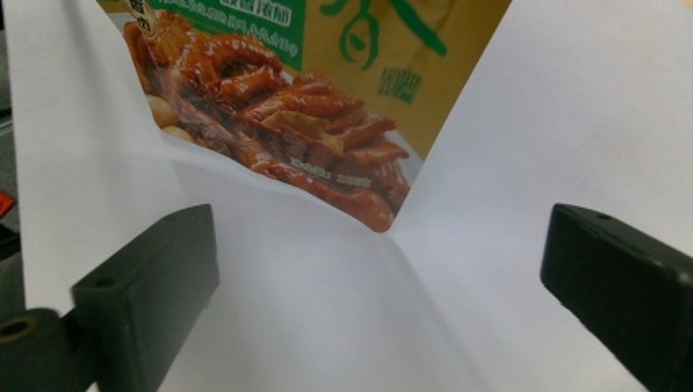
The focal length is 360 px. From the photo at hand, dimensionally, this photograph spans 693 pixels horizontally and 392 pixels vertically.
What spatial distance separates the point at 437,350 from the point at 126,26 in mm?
223

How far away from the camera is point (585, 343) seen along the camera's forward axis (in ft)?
0.583

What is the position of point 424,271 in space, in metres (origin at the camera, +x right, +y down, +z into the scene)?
(0.043, 0.043, 0.198)

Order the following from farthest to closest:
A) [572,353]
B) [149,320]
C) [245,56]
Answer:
[572,353], [245,56], [149,320]

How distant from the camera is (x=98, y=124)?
25.7 centimetres

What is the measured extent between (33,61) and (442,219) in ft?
1.139

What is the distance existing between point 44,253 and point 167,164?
90 mm

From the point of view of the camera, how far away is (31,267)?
21.5 centimetres

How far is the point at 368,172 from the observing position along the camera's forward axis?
0.572ft

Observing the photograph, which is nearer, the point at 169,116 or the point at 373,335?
the point at 373,335

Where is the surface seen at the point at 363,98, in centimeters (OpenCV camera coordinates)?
(0.7, -3.8, 14.1)

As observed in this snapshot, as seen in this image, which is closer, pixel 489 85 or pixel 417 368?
pixel 417 368

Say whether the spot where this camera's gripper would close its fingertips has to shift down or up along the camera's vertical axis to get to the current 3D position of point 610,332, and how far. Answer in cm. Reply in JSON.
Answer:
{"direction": "down", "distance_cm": 2.2}

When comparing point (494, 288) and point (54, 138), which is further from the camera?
point (54, 138)

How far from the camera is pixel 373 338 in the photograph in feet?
0.605

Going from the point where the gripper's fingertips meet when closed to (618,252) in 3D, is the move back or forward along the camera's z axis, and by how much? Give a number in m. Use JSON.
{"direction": "back", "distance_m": 0.042}

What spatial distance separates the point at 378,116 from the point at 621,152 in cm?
17.7

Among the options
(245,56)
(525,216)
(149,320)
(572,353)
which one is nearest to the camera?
(149,320)

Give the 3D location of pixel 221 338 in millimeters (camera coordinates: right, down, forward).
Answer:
(-67, 77, 189)

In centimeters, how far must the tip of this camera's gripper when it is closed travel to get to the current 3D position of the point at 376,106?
5.1

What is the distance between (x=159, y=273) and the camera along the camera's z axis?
0.220 feet

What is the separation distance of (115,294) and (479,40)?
0.314 feet

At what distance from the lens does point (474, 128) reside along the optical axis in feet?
0.772

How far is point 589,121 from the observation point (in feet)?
0.759

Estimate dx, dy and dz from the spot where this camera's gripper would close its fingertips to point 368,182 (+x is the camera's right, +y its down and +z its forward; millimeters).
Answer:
(3, -13, 68)

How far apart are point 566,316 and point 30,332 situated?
0.698 ft

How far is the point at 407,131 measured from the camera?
0.144 meters
